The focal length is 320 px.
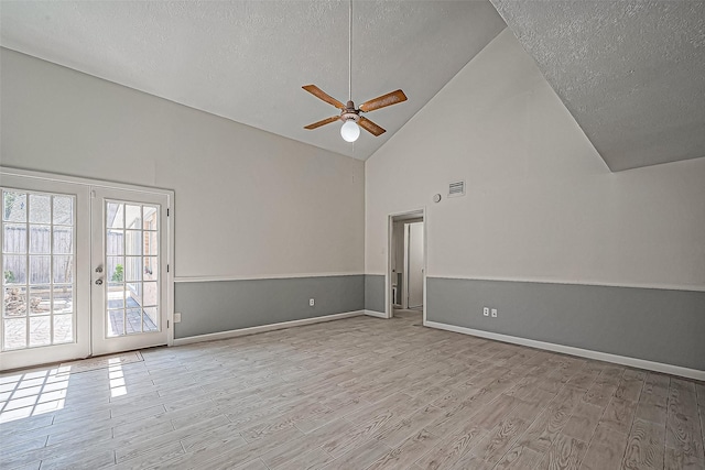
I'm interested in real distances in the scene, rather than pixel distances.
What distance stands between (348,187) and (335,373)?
3.98 meters

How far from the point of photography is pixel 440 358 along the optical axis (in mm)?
3945

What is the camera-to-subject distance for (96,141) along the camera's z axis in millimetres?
3861

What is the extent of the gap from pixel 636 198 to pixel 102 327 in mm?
6443

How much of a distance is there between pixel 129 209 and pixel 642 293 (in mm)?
6224

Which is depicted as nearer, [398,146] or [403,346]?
[403,346]

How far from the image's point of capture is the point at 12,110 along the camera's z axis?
11.1 ft

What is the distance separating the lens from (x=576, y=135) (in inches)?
161

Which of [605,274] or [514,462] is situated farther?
[605,274]

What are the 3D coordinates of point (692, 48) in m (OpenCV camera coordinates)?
(1.92, -1.05, 1.82)

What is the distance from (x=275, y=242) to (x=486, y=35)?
455 cm

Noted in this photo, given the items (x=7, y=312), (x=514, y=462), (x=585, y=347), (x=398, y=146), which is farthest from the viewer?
(x=398, y=146)

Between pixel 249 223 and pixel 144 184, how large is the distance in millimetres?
1481

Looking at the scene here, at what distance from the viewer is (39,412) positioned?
2582 mm

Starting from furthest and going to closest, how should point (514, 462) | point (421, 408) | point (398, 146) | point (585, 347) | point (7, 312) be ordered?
point (398, 146) > point (585, 347) > point (7, 312) > point (421, 408) > point (514, 462)

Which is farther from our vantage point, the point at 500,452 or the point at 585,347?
the point at 585,347

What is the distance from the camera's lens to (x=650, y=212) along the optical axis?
358 cm

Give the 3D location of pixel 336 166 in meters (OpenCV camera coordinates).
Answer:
(-0.32, -1.35, 6.37)

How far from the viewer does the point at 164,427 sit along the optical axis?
235cm

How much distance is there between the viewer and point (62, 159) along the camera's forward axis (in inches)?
144

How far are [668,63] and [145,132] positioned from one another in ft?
16.8

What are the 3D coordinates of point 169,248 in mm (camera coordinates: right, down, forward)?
(-2482, 179, 4363)

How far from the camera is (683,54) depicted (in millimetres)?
1870
